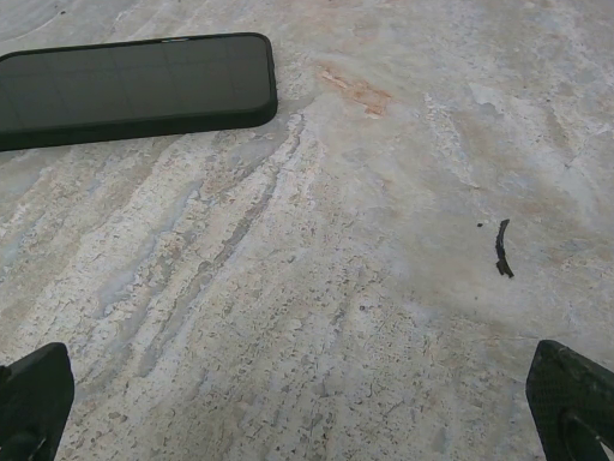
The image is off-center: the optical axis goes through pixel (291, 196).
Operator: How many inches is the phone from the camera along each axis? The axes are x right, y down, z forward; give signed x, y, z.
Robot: (-4.5, -1.9, 8.9)
